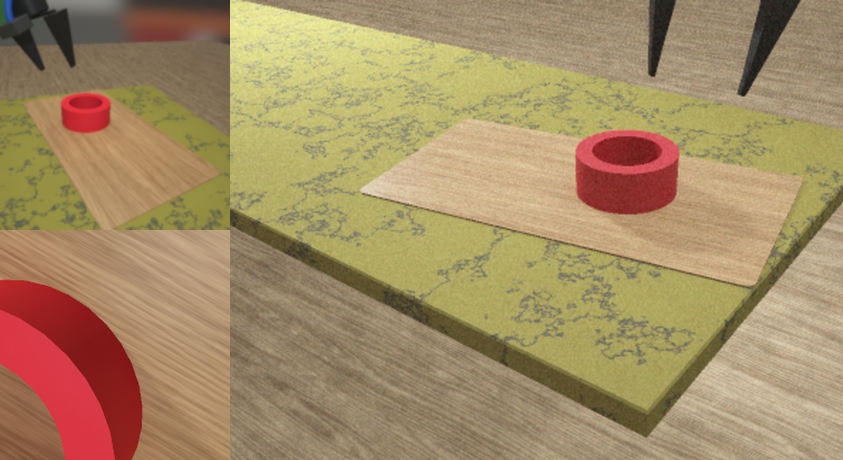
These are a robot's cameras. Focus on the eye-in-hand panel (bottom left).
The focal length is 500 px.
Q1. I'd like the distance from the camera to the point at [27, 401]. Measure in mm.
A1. Depth: 223 mm.

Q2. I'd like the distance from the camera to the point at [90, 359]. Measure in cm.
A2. 17.3 cm.

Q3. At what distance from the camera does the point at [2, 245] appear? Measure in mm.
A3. I'd estimate 207 mm.

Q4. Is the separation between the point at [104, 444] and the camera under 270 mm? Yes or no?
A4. Yes

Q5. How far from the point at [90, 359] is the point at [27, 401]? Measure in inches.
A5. About 2.5 in.

